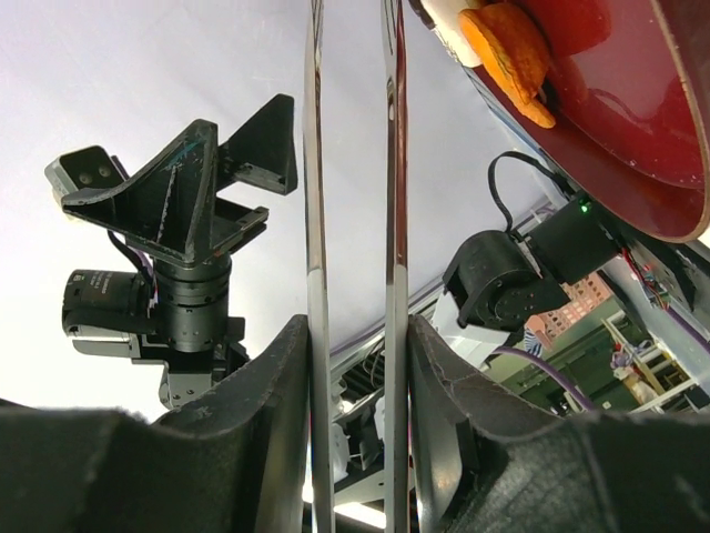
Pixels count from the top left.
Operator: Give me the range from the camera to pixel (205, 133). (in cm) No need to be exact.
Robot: about 27 cm
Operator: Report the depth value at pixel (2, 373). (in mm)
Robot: about 813 mm
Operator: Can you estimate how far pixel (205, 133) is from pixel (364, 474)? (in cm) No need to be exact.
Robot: about 42 cm
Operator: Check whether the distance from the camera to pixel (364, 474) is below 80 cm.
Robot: yes
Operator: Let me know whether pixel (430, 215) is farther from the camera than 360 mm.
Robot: yes
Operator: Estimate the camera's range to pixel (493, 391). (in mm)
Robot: about 86 mm
